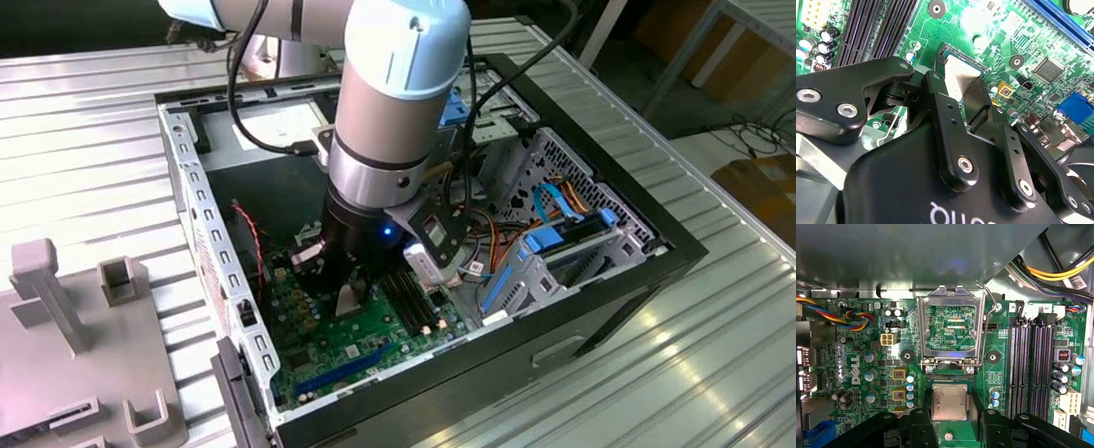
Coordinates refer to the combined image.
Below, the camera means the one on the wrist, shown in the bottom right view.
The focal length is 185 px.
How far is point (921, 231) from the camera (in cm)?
5.6
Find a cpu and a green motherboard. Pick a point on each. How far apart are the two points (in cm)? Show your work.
Cpu: pixel (949, 402), depth ≈ 15.6 cm
Green motherboard: pixel (1001, 364), depth ≈ 16.1 cm
Gap in the image plane ≈ 5.6 cm
Depth gap = 16.1 − 15.6 = 0.5 cm
Straight-line distance = √(gap in the image plane² + depth gap²) = √(5.6² + 0.5²) = 5.6 cm
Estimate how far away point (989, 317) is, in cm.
15.7
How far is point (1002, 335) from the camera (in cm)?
15.9
